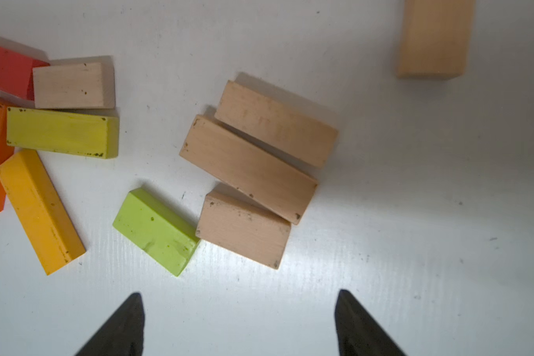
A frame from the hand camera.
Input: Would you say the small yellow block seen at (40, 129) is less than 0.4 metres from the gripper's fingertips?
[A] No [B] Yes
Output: B
